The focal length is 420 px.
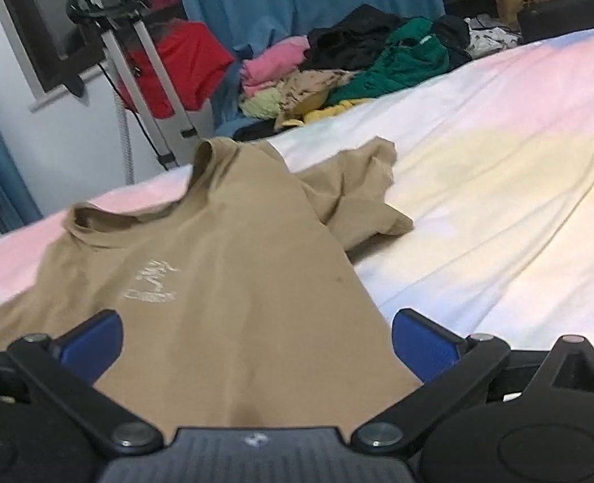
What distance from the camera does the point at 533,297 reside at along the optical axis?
0.258 meters

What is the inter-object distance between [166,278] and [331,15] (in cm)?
143.4

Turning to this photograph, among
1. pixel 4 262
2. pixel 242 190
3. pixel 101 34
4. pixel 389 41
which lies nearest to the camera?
pixel 242 190

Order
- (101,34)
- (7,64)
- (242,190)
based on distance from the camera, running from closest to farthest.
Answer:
(242,190)
(101,34)
(7,64)

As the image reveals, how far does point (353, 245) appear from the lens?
1.168ft

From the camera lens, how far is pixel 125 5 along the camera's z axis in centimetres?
103.4

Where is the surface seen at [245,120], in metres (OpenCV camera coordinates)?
(-0.171, -0.408, 1.369)

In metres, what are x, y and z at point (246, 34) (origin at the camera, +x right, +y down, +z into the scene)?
(-0.178, -0.772, 1.428)

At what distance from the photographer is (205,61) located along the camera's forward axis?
122.3 centimetres

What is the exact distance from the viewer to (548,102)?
17.11 inches

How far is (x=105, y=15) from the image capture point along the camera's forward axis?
3.018ft

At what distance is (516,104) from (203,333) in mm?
444

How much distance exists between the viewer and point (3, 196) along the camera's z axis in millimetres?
1589

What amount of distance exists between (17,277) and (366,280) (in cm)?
49.5

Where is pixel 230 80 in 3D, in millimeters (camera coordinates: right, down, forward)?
(-232, -579, 1420)

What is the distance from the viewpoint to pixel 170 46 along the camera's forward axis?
3.866 feet

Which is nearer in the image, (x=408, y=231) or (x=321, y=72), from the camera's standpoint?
(x=408, y=231)

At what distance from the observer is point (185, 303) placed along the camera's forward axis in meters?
0.349

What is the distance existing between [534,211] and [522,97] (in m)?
0.228

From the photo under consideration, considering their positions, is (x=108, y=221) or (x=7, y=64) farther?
(x=7, y=64)

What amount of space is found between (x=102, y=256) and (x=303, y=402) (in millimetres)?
337

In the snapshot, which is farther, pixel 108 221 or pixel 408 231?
pixel 108 221

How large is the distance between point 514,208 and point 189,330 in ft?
0.961
